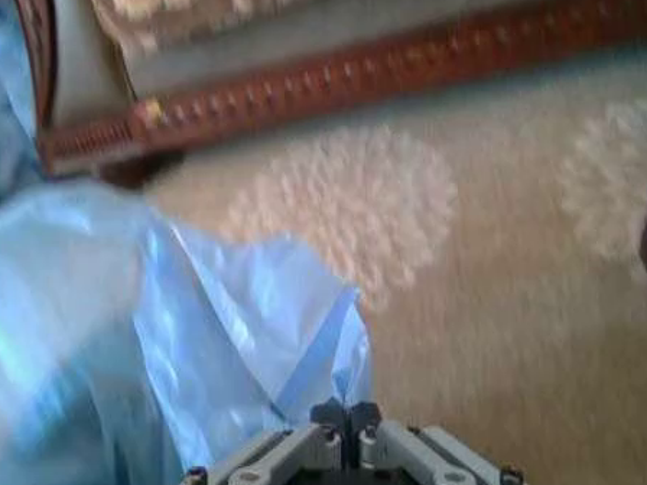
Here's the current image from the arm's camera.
Q1. What's the z-distance of the surface at [213, 64] from the camera in mm?
A1. 923mm

Q2. what depth is the surface at [25, 7] at
In mm, please.
A2. 891mm

Q3. Compared with the surface at [478, 133], is the surface at [483, 321] closer to the camera?
A3. Yes

Q4. Is the surface at [545, 283] or the surface at [289, 129] the nearer one?
A4. The surface at [545, 283]

Q5. How far are the surface at [25, 7] and the surface at [478, 133] from each other in mm?
A5. 886mm

Q6. How much distance separates the camera from the surface at [422, 51] in mm?
A6. 859mm

Q7. Kindly provide the distance between the surface at [213, 64] and the surface at [422, 51]. In mm, please.
A7. 401mm

